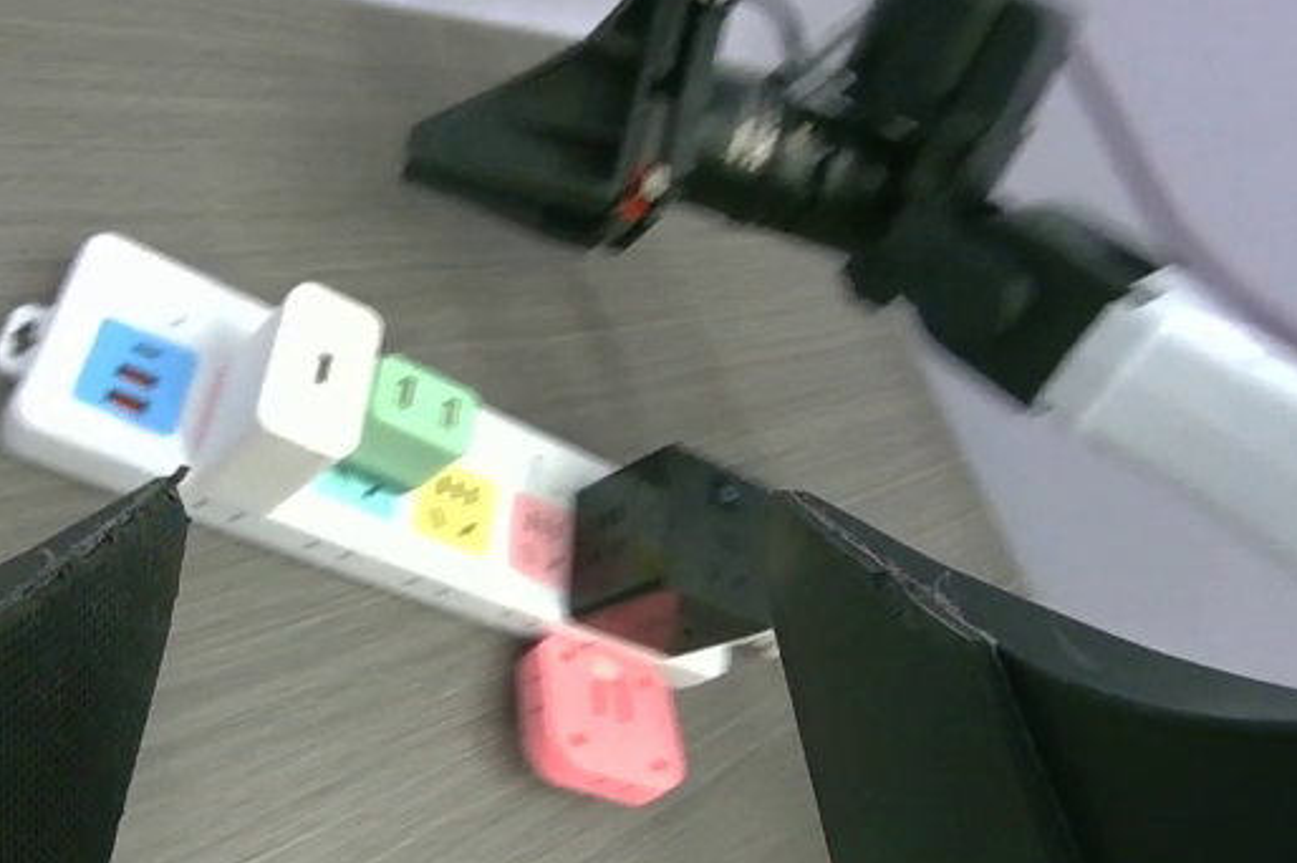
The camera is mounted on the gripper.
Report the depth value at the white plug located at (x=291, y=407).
290 mm
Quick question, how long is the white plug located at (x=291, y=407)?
78 mm
